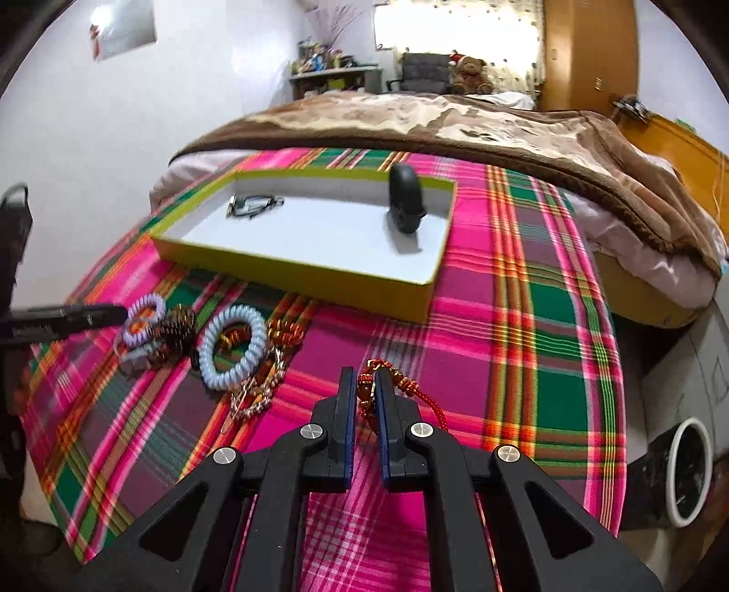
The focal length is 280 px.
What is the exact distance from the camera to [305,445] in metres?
0.066

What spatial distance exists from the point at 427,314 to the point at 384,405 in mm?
89

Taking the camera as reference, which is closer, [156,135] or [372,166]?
[372,166]

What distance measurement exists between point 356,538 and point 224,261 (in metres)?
0.200

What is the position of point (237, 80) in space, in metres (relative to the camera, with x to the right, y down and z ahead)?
(-0.879, -1.581, 1.343)

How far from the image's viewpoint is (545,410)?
0.123 meters

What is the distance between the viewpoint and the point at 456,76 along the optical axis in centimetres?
165.3

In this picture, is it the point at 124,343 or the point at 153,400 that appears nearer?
the point at 153,400

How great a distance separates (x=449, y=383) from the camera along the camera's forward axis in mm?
143

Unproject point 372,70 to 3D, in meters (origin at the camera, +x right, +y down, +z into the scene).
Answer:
(0.089, -2.017, 1.772)

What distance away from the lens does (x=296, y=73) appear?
1.805 metres

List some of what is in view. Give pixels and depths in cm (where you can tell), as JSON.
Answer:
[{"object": "plaid blanket", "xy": [501, 318], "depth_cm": 16.7}, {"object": "red beaded bracelet", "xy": [367, 384]}, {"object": "curtain", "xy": [460, 27]}]

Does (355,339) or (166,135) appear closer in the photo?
(355,339)

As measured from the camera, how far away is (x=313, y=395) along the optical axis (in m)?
0.143

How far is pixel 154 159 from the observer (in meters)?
1.052

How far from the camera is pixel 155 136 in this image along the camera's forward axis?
0.992 metres

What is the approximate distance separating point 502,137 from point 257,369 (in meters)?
0.993

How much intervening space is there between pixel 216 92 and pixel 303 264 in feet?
6.448
